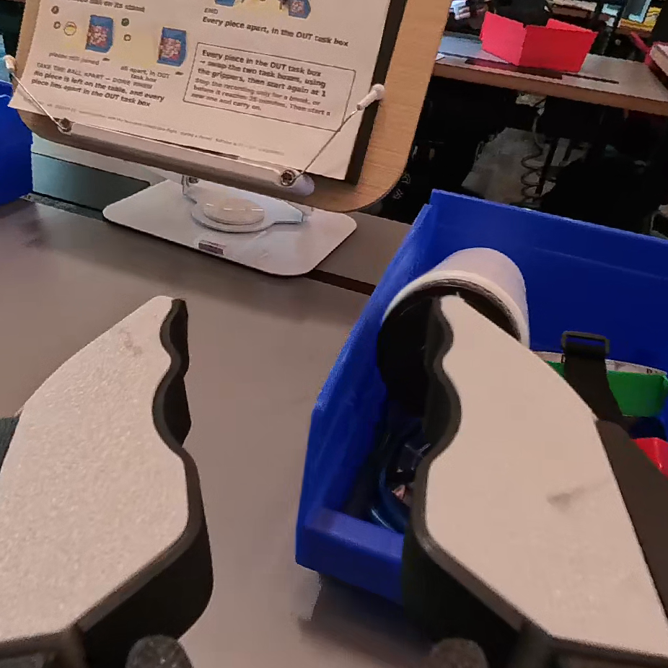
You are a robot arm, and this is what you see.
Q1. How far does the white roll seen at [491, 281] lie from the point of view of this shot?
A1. 11.0 in

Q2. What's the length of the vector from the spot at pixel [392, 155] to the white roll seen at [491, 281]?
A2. 7.3 in

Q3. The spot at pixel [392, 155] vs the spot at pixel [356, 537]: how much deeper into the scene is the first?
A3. 7.6 in

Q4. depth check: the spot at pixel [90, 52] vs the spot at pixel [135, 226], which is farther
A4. the spot at pixel [135, 226]

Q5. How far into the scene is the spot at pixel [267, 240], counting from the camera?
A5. 22.0 in

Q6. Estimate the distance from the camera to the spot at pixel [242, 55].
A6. 17.2 in

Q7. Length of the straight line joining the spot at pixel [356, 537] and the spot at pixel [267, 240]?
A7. 14.7 in

